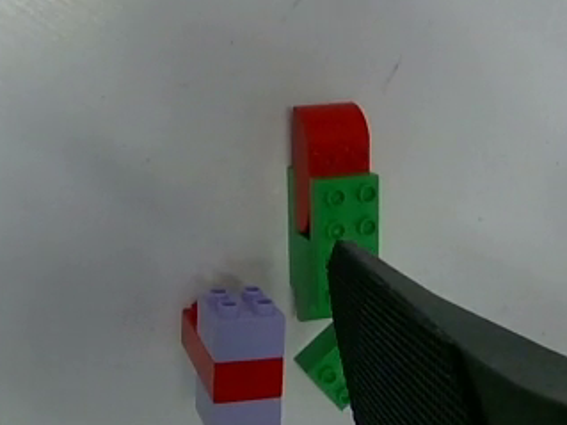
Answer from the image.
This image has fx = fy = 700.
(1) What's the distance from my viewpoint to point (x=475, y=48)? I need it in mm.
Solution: 382 mm
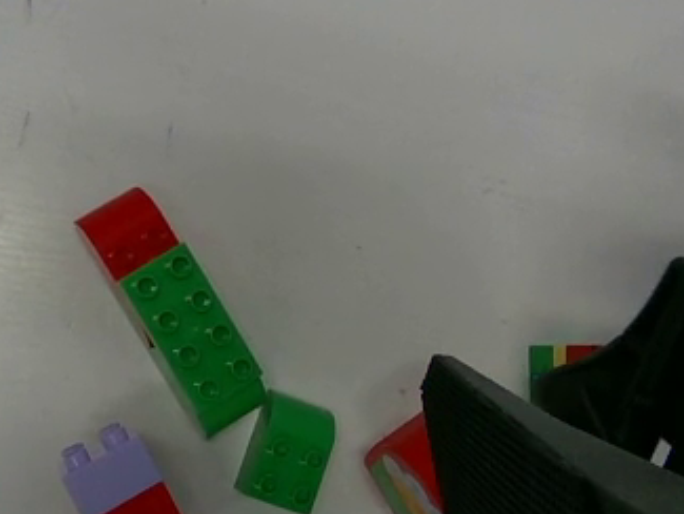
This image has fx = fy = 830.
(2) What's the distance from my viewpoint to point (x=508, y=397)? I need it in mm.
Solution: 121 mm
